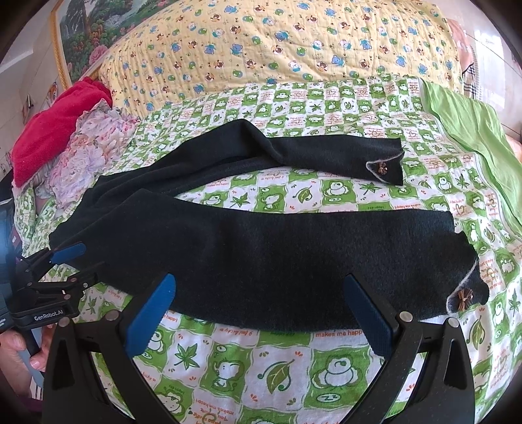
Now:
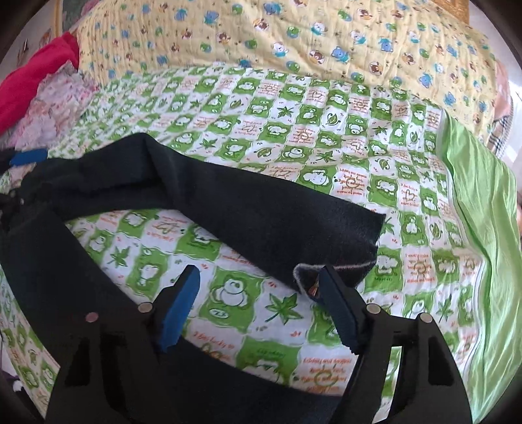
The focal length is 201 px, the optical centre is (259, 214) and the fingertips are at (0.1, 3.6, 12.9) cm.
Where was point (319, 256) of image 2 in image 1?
[375, 158]
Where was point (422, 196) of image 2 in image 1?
[421, 134]
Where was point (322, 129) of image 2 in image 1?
[344, 113]
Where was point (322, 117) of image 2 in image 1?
[341, 105]
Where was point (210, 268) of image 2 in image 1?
[318, 181]
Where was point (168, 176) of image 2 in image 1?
[267, 143]
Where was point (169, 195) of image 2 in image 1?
[270, 155]
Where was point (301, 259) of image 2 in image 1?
[367, 161]
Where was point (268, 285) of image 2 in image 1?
[355, 181]
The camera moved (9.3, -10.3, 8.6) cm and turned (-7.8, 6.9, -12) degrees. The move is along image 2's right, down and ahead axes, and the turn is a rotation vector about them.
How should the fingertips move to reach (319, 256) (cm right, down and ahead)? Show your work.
In image 1: (375, 158)
Lens distortion: too large to triangulate
Depth by eye ≈ 13.8 cm
Right of the camera ≈ 4.3 cm
Down from the camera ≈ 3.0 cm
Offset = (right, down, depth) − fingertips = (4.3, 3.0, 13.8) − (0.1, 3.6, 12.9) = (4.2, -0.6, 0.9) cm
Between the fingers? maybe
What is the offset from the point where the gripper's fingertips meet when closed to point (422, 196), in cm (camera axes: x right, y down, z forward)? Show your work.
In image 1: (421, 134)
Lens distortion: too large to triangulate
Depth by eye ≈ 19.5 cm
Right of the camera ≈ 21.0 cm
Down from the camera ≈ -2.3 cm
Offset = (right, down, depth) − fingertips = (21.0, -2.3, 19.5) − (0.1, 3.6, 12.9) = (20.9, -5.9, 6.6) cm
Between the fingers? no
